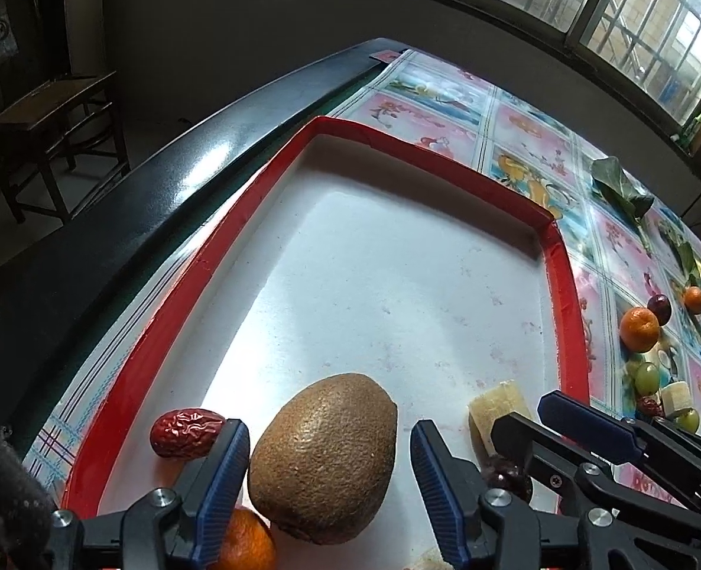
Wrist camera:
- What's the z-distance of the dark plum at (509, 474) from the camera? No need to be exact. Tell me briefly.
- It's roughly 13 cm from the lens.
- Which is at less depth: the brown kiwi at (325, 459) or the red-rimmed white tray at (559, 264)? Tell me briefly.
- Should be the brown kiwi.
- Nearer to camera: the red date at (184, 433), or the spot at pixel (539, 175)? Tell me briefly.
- The red date at (184, 433) is nearer the lens.
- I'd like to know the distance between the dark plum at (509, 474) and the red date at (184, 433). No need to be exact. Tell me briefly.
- Around 13 cm.
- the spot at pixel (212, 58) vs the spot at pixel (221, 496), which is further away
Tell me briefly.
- The spot at pixel (212, 58), by depth.
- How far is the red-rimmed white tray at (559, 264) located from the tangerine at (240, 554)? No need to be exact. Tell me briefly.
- ~25 cm
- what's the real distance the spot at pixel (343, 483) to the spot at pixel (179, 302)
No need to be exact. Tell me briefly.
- Estimated: 10 cm.
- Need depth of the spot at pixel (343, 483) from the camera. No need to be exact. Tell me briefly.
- It's roughly 9 cm from the lens.
